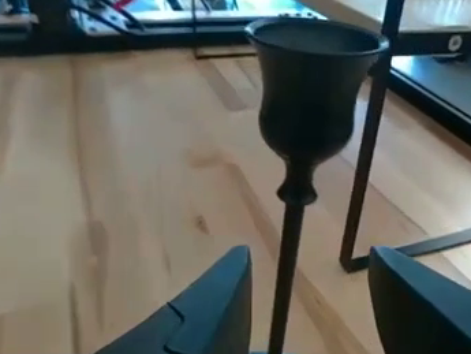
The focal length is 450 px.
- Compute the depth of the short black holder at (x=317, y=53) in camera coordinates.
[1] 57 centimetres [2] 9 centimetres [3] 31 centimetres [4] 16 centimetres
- [2] 9 centimetres
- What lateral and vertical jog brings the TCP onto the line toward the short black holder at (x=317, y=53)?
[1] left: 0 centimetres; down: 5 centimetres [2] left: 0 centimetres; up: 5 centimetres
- [2] left: 0 centimetres; up: 5 centimetres
